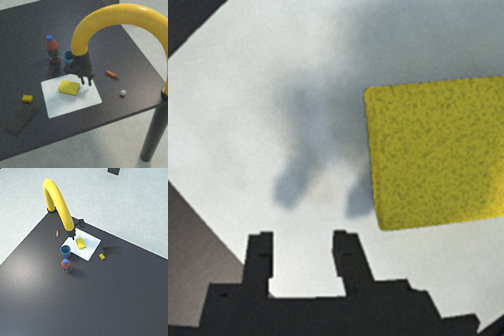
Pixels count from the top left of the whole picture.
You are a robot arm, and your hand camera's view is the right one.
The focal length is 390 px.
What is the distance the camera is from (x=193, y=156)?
0.627 feet

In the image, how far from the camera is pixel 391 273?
203mm

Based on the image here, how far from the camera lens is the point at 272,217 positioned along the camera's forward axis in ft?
0.647

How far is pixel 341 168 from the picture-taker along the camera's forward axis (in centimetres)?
19.1

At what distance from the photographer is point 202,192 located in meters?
0.195

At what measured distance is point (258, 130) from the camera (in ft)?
0.616

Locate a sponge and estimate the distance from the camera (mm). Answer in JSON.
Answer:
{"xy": [469, 149], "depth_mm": 156}

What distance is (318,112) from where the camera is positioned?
0.186 metres

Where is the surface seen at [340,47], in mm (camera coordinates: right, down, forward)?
(3, -56, 179)

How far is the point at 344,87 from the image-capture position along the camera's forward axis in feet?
0.600

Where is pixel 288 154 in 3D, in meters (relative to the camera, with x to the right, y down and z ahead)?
(-0.023, -0.006, 0.190)
